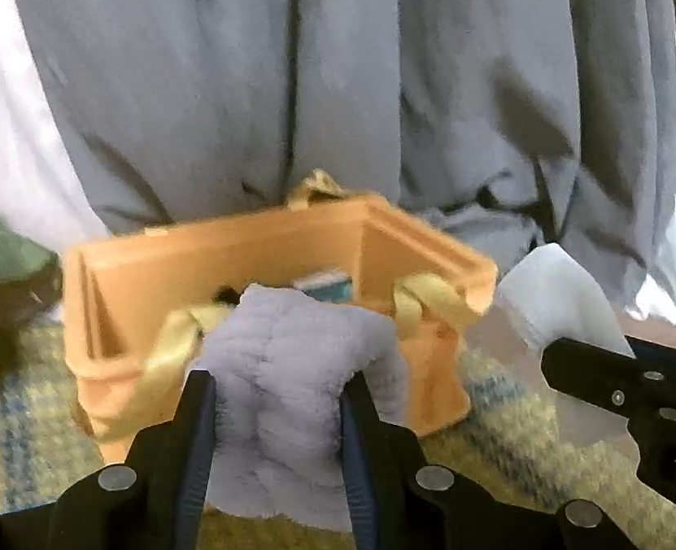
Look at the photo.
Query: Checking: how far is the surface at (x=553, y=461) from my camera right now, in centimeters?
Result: The depth is 35.4 centimeters.
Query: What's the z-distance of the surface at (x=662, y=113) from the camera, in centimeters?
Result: 43.8 centimeters, roughly.
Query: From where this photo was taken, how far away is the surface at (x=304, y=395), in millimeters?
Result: Depth: 117 millimeters.
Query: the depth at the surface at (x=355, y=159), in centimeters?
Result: 46.7 centimeters.
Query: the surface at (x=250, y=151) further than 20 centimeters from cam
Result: yep
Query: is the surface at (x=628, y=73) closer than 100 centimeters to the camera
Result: yep
